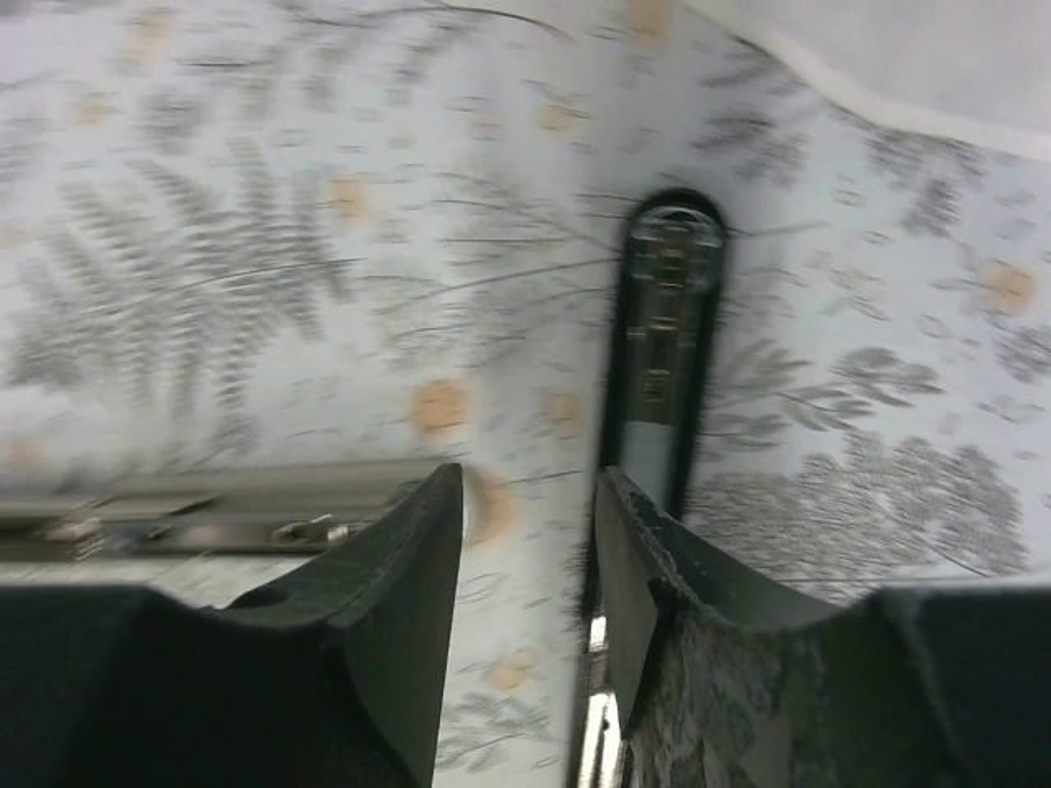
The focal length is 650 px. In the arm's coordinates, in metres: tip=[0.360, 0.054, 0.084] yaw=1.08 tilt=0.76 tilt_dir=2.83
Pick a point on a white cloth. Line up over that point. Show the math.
White cloth: at (958, 69)
Going straight down, the gripper lands at: (569, 426)
Offset right in the image: about 0.116 m
Offset up in the image: about 0.110 m
Image right, in the arm's axes = (cos(yaw), sin(yaw)) = (cos(1.08), sin(1.08)) = (0.471, 0.882)
Image up, in the arm's axes = (-sin(yaw), cos(yaw)) = (-0.882, 0.471)
Move = offset right * image right + offset up * image up = 0.116 * (0.471, 0.882) + 0.110 * (-0.882, 0.471) = (-0.042, 0.154) m
New position = tip + move = (0.360, 0.054) + (-0.042, 0.154) = (0.318, 0.208) m
Length of the move = sqrt((-0.042)^2 + 0.154^2) = 0.160 m
Already lined up (within 0.02 m)? 0.160 >= 0.02, so no
